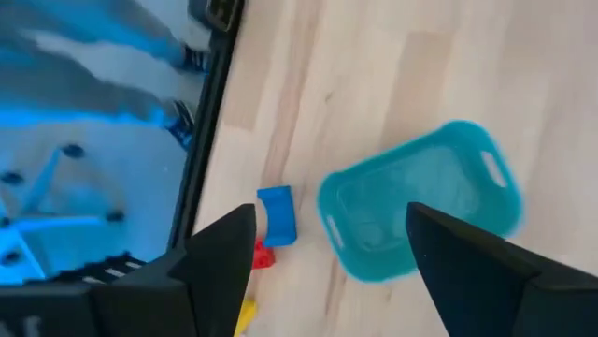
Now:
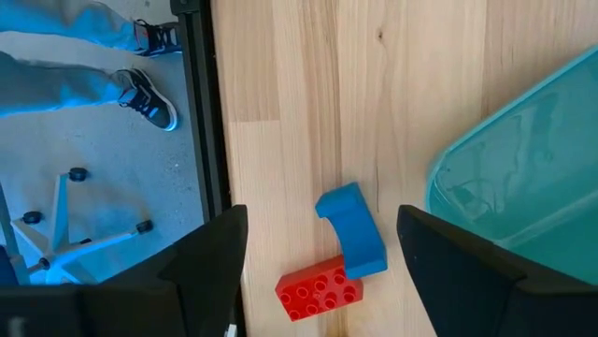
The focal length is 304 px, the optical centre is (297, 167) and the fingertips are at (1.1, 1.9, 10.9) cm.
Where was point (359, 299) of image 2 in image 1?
[268, 265]
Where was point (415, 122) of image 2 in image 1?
[336, 155]
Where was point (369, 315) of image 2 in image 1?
[272, 283]
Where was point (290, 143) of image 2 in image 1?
[254, 148]
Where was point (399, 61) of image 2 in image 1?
[335, 115]
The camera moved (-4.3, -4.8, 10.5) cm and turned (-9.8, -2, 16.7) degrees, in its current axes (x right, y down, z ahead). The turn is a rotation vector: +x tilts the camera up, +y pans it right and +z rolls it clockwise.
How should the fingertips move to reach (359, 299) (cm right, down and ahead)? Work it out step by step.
Match in image 1: (268, 265)
Lens distortion: small
Corrected for the turn = (268, 265) rotated by (9.8, 2, -16.7) degrees = (300, 213)
Disparity in y = 213 - 299 = -86 px
Pixels from centre = 213 - 167 = 46 px
Depth = (focal length · move down - pixels from centre · move ahead) / disparity = (304 · (-4.8) - 46 · 10.5) / (-86) = (-1459.2 - 483) / (-86) = -1942.2 / (-86) = 22.6 cm
Right of the camera = (x - centre x) · depth / focal length = (359 - 297) · 22.6 / 304 = 4.6 cm
Down from the camera = (y - centre y) · depth / focal length = (299 - 167) · 22.6 / 304 = 9.8 cm
From the fingertips = (right, down, depth) - fingertips = (4.6, 9.8, 22.6) - (1.1, 1.9, 10.9) = (3.5, 7.9, 11.7) cm
Between the fingers? no
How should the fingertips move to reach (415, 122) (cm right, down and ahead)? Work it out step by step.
Match in image 1: (336, 155)
Lens distortion: small
Corrected for the turn = (336, 155) rotated by (9.8, 2, -16.7) degrees = (335, 90)
Disparity in x = 335 - 415 = -80 px
Pixels from centre = 335 - 297 = 38 px
Depth = (focal length · move right - pixels from centre · move ahead) / disparity = (304 · (-4.3) - 38 · 10.5) / (-80) = (-1307.2 - 399) / (-80) = -1706.2 / (-80) = 21.3 cm
Right of the camera = (x - centre x) · depth / focal length = (415 - 297) · 21.3 / 304 = 8.3 cm
Down from the camera = (y - centre y) · depth / focal length = (122 - 167) · 21.3 / 304 = -3.2 cm
From the fingertips = (right, down, depth) - fingertips = (8.3, -3.2, 21.3) - (1.1, 1.9, 10.9) = (7.2, -5.1, 10.4) cm
Between the fingers? no
